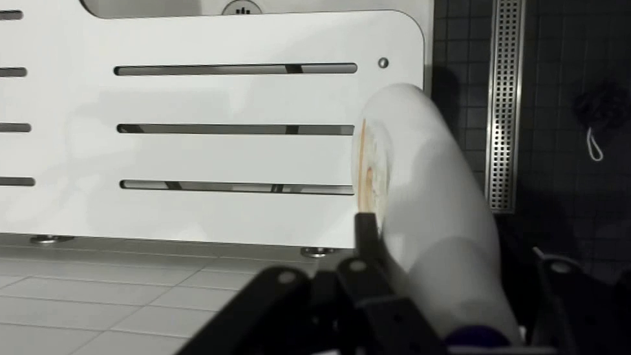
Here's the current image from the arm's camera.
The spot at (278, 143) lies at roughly 716 mm from the camera.
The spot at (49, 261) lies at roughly 834 mm from the camera.
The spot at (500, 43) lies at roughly 1108 mm from the camera.
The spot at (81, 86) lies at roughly 780 mm from the camera.
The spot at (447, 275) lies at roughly 124 mm from the camera.
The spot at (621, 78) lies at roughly 1055 mm from the camera.
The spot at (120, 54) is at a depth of 757 mm.
